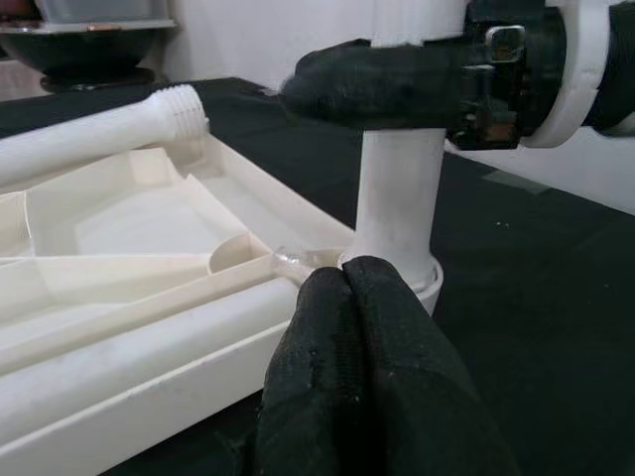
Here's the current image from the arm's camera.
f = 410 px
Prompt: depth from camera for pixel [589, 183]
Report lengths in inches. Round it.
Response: 15 inches

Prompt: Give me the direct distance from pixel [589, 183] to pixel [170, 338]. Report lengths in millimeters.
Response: 399 millimeters

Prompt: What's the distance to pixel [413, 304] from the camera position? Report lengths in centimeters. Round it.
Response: 7 centimeters

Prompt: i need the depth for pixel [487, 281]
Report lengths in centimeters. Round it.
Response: 29 centimeters

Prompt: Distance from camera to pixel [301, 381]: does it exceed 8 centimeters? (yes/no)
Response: no

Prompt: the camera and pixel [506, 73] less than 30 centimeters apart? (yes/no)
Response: yes

